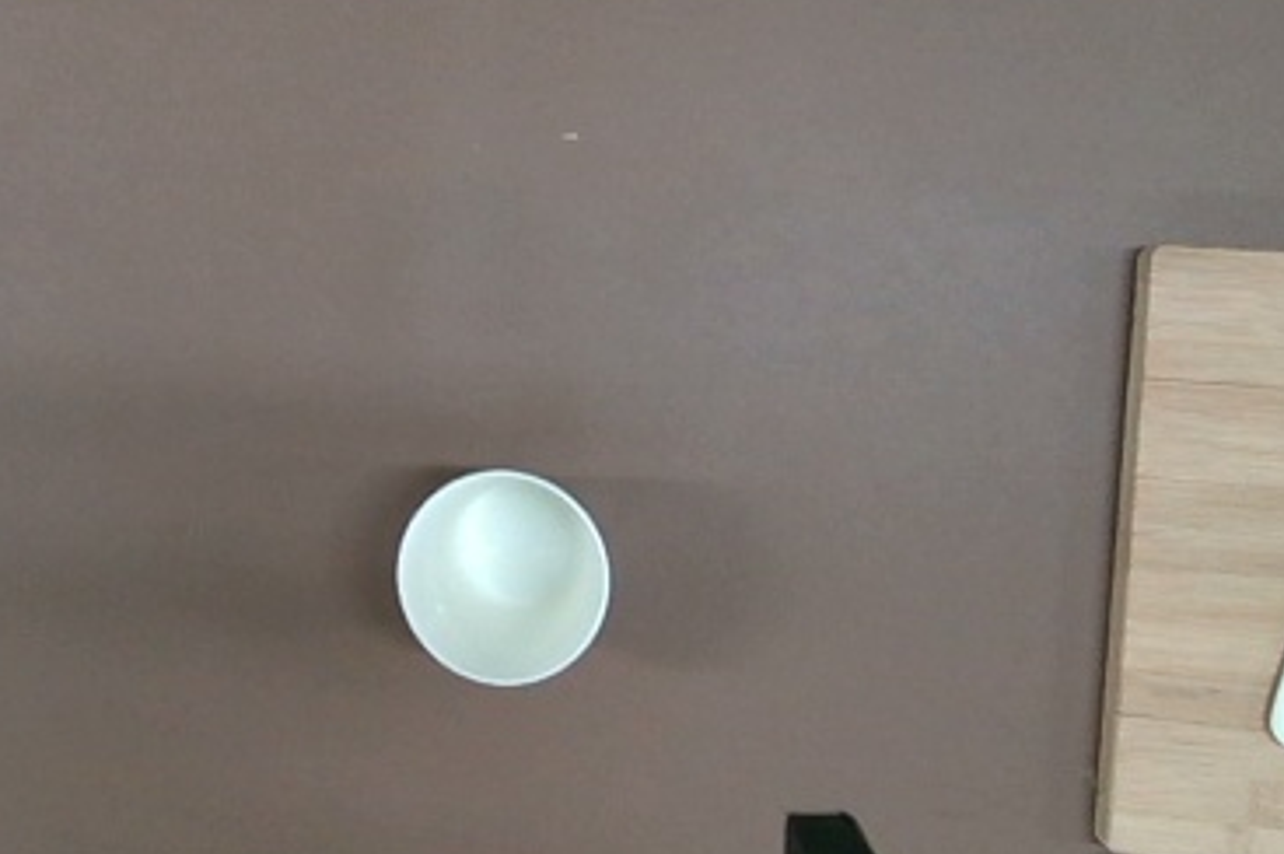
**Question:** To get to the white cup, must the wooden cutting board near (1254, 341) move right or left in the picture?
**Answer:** Left.

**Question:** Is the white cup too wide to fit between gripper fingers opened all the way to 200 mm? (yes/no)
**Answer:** No.

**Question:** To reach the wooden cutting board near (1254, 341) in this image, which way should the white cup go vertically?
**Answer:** Up.

